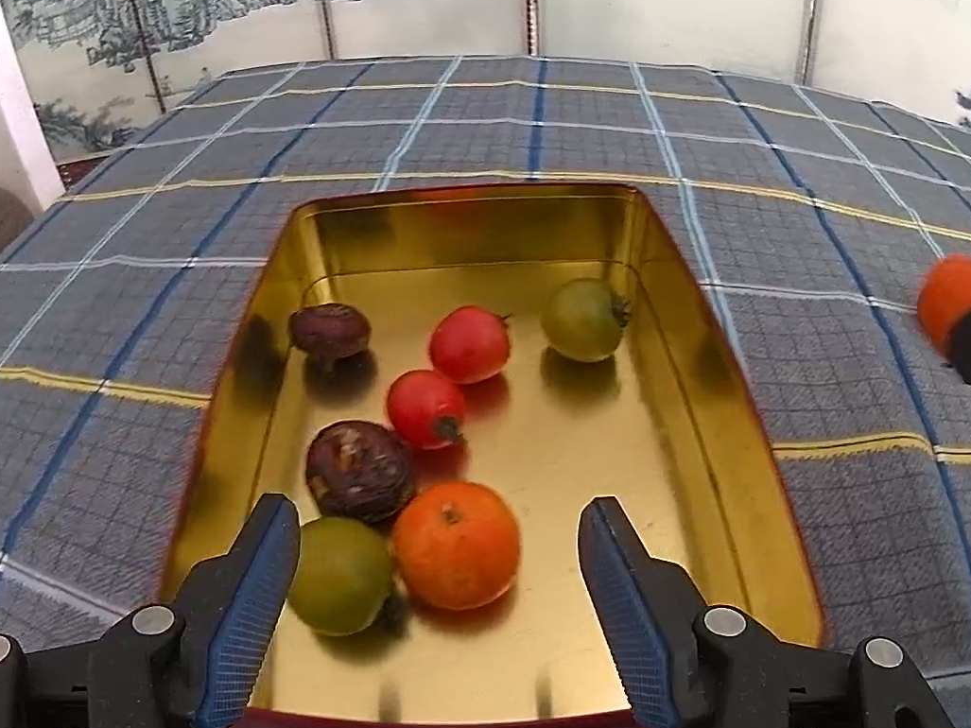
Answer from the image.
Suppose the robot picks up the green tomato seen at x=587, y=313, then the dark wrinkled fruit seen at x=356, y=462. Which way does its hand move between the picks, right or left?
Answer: left
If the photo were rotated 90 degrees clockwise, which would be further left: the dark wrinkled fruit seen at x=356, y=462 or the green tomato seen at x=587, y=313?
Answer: the dark wrinkled fruit
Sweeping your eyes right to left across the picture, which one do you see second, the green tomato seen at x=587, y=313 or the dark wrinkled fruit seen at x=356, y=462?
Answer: the dark wrinkled fruit
